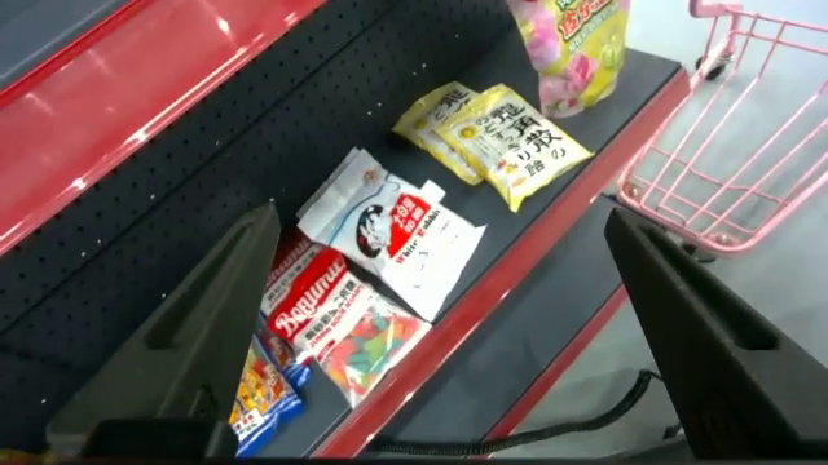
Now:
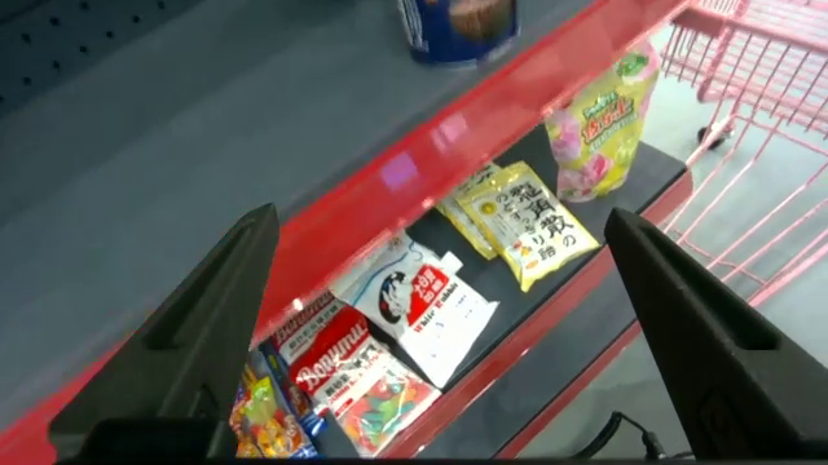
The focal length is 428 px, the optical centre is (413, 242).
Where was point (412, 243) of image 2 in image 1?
[387, 175]
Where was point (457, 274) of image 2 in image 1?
[439, 202]
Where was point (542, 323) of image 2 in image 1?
[537, 245]
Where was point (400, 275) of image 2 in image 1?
[377, 208]
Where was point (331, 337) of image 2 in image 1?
[308, 279]
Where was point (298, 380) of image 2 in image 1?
[276, 327]
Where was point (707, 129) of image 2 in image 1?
[703, 58]
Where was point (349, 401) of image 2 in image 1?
[332, 342]
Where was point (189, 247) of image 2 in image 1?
[22, 46]
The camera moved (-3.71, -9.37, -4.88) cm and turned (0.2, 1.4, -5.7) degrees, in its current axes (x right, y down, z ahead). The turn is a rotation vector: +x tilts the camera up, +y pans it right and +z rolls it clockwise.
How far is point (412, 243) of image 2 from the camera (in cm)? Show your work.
Match in image 1: (387, 175)
Lens distortion: small
With the camera's turn undone = (387, 175) rotated by (-0.2, -1.4, 5.7) degrees = (383, 174)
Parallax in y = 174 − 243 = -69 px
Pixels from centre = 174 − 242 = -68 px
Depth = (focal length × move down − pixels from centre × move ahead) / parallax = (428 × (-9.37) − (-68) × (-4.88)) / (-69) = (-4010.36 − 331.84) / (-69) = -4342.2 / (-69) = 62.9 cm
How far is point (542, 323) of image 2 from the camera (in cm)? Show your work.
Match in image 1: (537, 245)
Lens distortion: small
With the camera's turn undone = (537, 245) rotated by (-0.2, -1.4, 5.7) degrees = (525, 258)
Parallax in y = 258 − 323 = -65 px
Pixels from centre = 258 − 242 = 16 px
Depth = (focal length × move down − pixels from centre × move ahead) / parallax = (428 × (-9.37) − 16 × (-4.88)) / (-65) = (-4010.36 − (-78.08)) / (-65) = -3932.28 / (-65) = 60.5 cm
